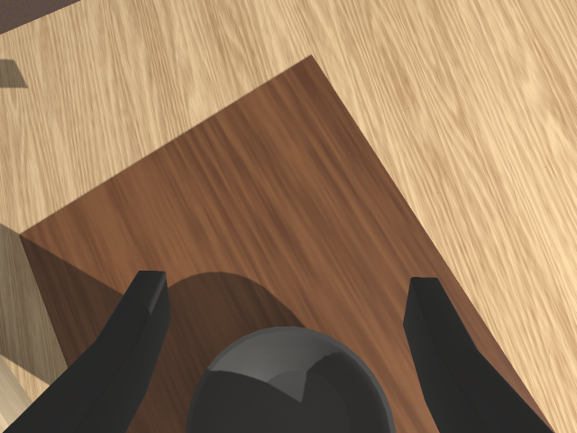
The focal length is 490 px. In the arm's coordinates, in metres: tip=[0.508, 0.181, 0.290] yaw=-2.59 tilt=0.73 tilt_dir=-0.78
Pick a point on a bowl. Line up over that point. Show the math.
Bowl: at (288, 388)
Where the gripper would land if it went straight down: (350, 311)
Error right in the picture ≈ -0.041 m
Error up in the picture ≈ -0.051 m
Picture right, in the arm's axes = (cos(yaw), sin(yaw)) = (cos(-2.59), sin(-2.59)) = (-0.852, -0.524)
Picture up, in the arm's axes = (-sin(yaw), cos(yaw)) = (0.524, -0.852)
Move = error right * picture right + error up * picture up = -0.041 * (-0.852, -0.524) + (-0.051) * (0.524, -0.852) = (0.008, 0.065) m
New position = tip + move = (0.508, 0.181) + (0.008, 0.065) = (0.516, 0.246) m
Length of the move = sqrt(0.008^2 + 0.065^2) = 0.065 m
Already lined up (within 0.02 m)? 0.065 >= 0.02, so no
